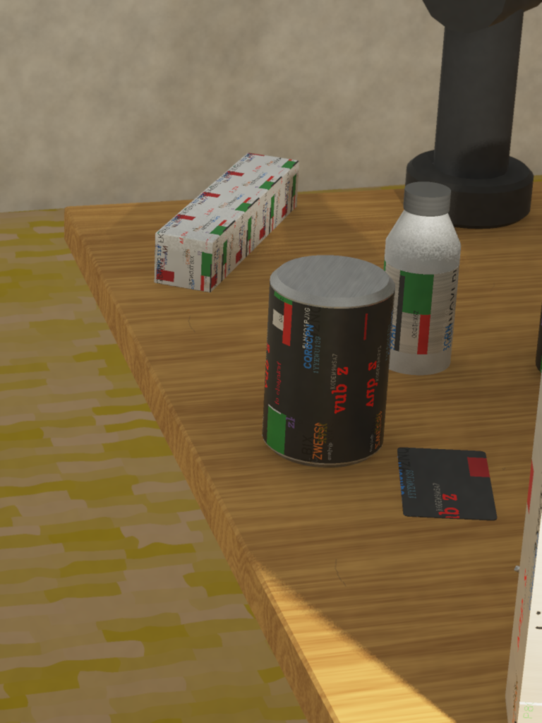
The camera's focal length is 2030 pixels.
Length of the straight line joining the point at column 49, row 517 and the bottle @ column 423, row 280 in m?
A string stretched from the point at column 49, row 517 to the bottle @ column 423, row 280 would measure 1.64 m.

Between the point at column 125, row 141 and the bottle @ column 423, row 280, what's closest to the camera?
Between the point at column 125, row 141 and the bottle @ column 423, row 280, the one more in the foreground is the bottle @ column 423, row 280.

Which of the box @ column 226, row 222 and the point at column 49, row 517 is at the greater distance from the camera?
Between the box @ column 226, row 222 and the point at column 49, row 517, the greater distance from the camera belongs to the point at column 49, row 517.

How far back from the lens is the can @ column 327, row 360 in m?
The range from the camera to the can @ column 327, row 360 is 1.18 m.

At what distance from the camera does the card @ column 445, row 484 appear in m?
Looking through the camera, the card @ column 445, row 484 is about 1.20 m away.

